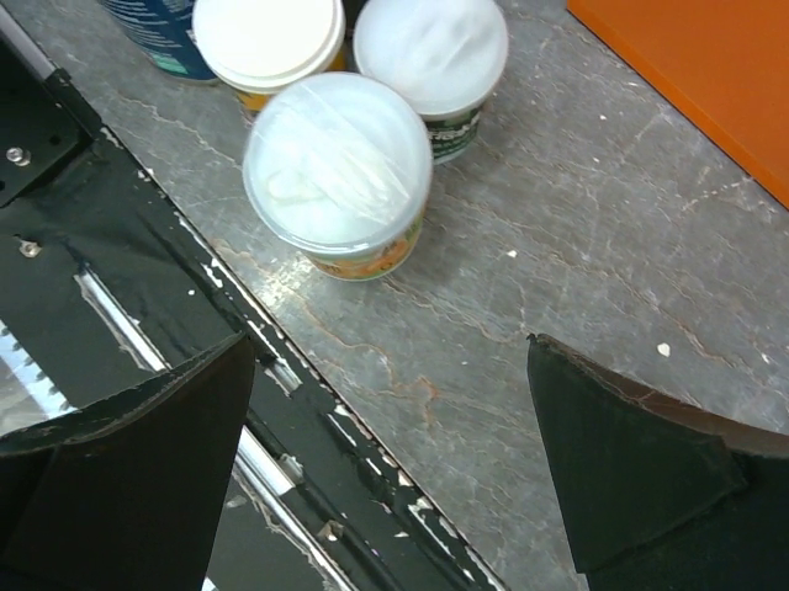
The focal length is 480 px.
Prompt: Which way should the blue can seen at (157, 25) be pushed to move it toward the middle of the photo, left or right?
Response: right

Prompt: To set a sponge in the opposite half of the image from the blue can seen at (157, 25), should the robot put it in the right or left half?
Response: right

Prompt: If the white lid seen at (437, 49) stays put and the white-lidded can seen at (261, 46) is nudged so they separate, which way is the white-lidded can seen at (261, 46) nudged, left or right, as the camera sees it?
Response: left

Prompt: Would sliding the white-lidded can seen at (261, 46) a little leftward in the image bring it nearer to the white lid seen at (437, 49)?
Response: no

